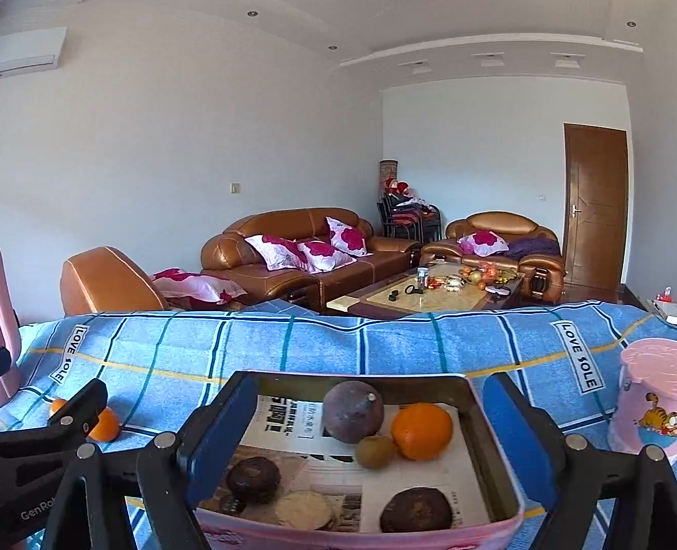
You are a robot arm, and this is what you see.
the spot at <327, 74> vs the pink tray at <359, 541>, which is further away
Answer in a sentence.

It would be the spot at <327, 74>.

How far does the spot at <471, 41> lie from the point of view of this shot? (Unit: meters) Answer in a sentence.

I'd say 2.5 meters.

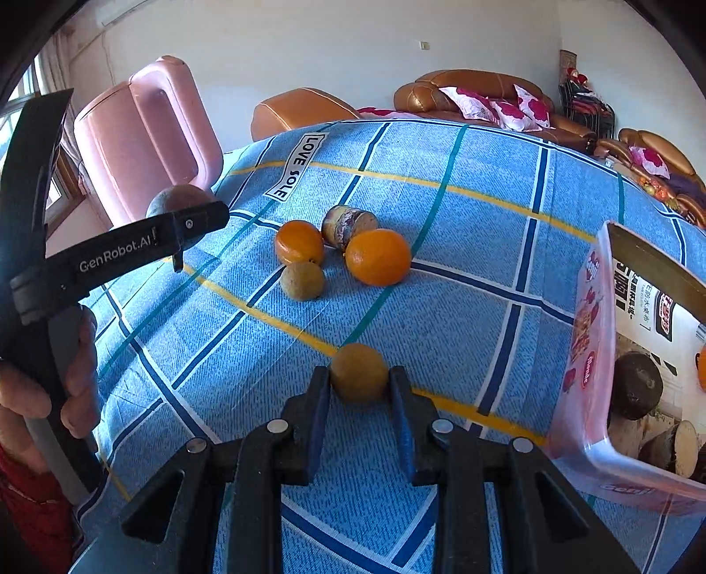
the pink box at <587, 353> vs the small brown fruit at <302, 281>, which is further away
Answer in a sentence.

It would be the small brown fruit.

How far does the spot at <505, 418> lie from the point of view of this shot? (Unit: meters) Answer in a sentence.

I'd say 0.1 meters.

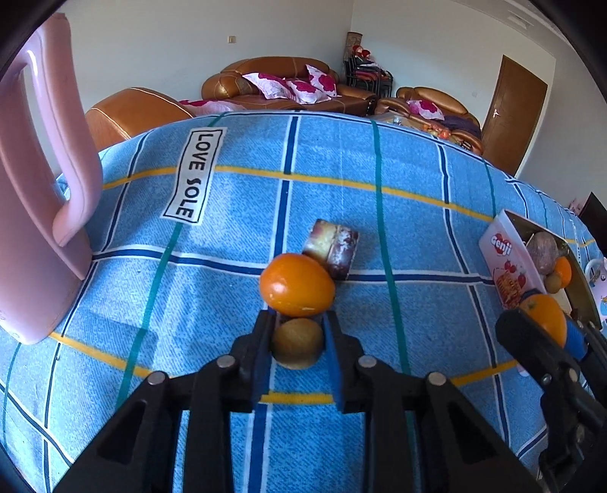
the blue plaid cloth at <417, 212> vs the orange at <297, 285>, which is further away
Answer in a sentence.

It would be the blue plaid cloth.

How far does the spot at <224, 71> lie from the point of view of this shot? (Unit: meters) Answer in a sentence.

I'd say 1.6 meters.

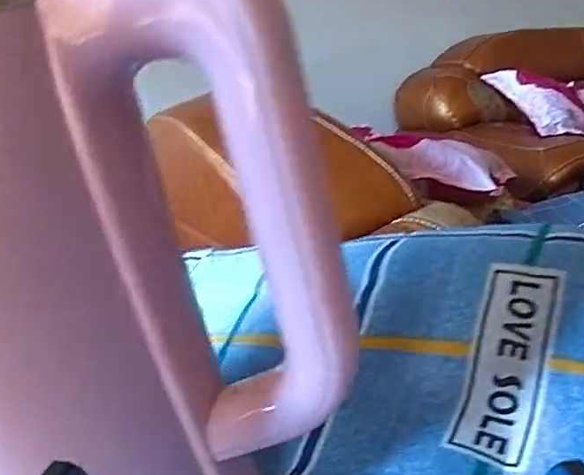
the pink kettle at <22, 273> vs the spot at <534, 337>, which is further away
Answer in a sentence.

It would be the spot at <534, 337>.

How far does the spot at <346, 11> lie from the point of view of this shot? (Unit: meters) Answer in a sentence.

I'd say 2.2 meters.

